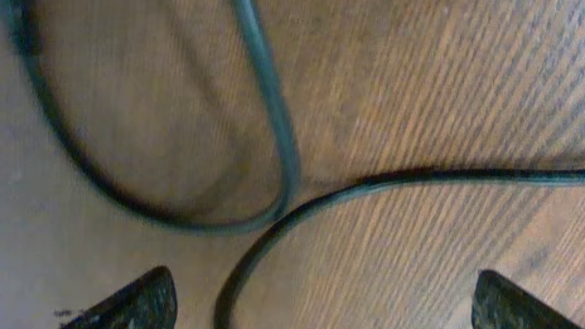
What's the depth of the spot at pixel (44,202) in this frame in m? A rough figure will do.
0.23m.
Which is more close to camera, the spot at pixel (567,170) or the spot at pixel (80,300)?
The spot at pixel (567,170) is nearer the lens.
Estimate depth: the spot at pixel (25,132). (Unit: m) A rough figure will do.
Close to 0.22m.
